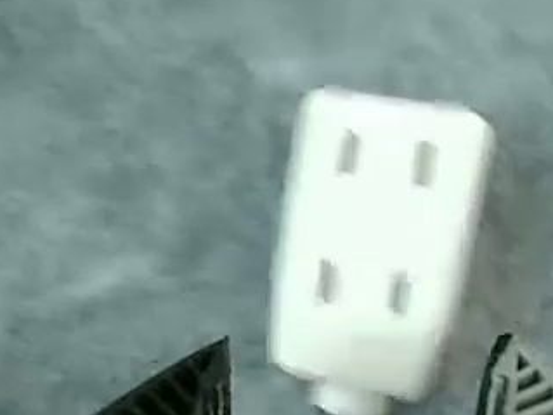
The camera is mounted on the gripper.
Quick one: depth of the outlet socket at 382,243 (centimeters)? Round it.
12 centimeters
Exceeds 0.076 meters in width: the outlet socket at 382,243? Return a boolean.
false
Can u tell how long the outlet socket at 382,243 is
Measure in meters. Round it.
0.05 meters
